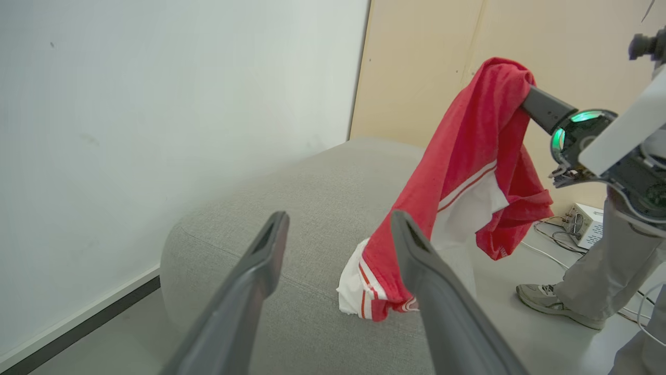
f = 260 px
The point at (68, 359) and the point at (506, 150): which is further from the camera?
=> The point at (68, 359)
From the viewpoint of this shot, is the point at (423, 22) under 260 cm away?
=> Yes
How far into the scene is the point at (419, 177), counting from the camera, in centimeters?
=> 24.3 cm
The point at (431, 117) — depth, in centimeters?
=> 139.7 cm
